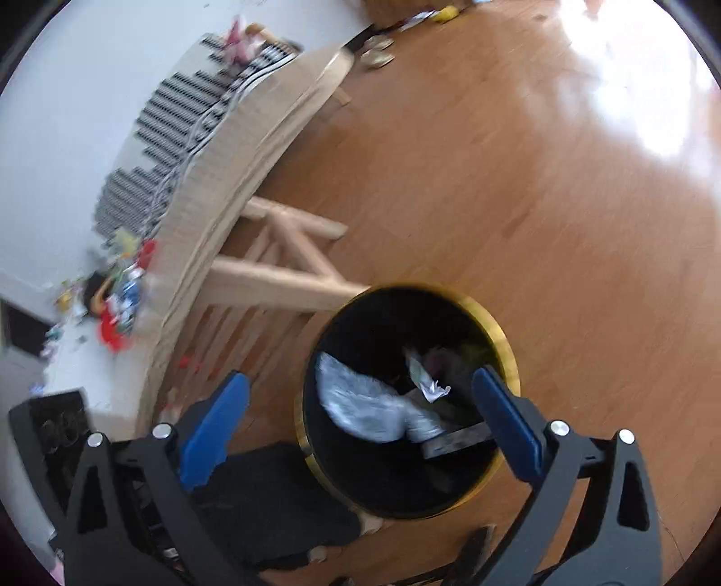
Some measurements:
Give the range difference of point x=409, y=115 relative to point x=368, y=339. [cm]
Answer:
43 centimetres
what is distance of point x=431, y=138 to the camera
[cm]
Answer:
70 centimetres
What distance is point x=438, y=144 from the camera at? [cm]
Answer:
67 centimetres
